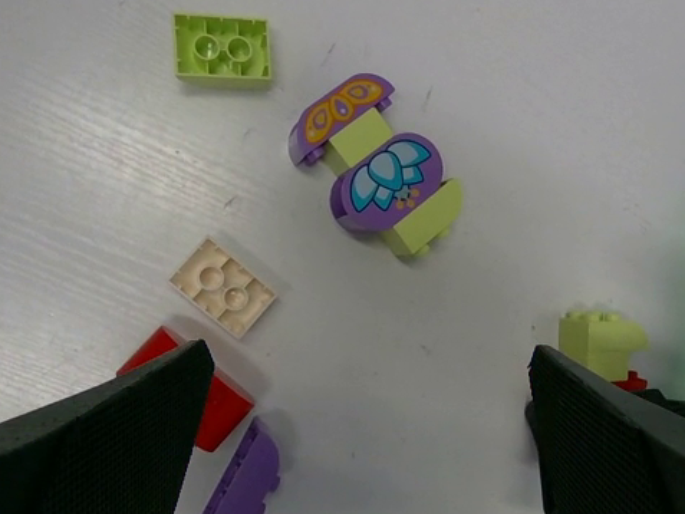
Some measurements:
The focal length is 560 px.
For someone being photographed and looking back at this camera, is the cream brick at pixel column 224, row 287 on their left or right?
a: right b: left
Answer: a: right
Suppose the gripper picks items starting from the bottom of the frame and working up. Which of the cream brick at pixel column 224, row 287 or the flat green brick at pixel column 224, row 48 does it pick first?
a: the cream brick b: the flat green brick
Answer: a: the cream brick
